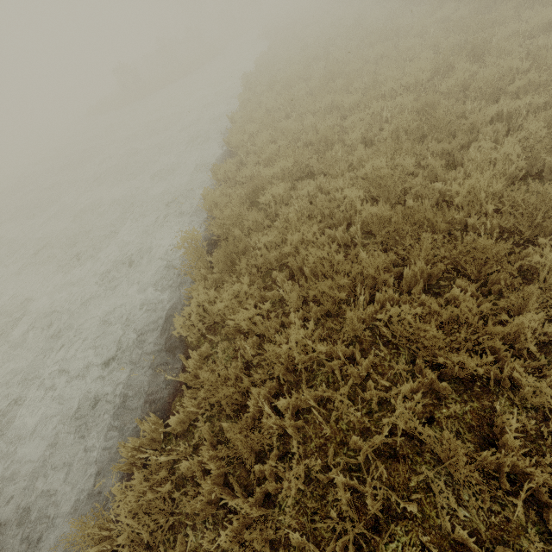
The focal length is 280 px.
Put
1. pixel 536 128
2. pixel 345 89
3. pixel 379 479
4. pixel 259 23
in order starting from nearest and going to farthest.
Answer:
pixel 379 479
pixel 536 128
pixel 345 89
pixel 259 23

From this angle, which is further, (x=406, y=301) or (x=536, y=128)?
(x=536, y=128)

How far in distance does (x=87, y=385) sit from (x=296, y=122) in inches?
330

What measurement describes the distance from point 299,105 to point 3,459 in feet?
36.7

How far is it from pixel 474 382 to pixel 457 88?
657 cm

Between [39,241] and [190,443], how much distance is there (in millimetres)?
10790

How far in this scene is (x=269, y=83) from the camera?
11344mm

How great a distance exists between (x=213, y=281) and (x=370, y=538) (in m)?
3.92

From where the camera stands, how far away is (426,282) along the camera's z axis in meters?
3.66

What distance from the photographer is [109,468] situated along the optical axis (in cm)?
356

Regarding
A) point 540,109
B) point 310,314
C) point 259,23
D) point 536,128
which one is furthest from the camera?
point 259,23

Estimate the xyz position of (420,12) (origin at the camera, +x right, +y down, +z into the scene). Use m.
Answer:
(5.93, -10.81, 11.32)

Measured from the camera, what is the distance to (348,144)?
6516 millimetres

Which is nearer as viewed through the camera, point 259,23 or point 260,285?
point 260,285

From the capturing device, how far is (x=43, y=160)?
21531 mm

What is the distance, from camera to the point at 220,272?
499 cm

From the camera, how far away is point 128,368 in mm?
4629

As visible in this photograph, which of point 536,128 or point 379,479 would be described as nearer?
point 379,479

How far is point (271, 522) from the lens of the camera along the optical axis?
8.59 ft

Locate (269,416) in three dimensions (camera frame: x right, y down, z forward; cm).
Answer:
(-7, 158, 312)

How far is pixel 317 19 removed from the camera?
20.4m

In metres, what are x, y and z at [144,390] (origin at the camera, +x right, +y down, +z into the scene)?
(-2.00, 1.74, 4.20)

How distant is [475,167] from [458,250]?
203cm
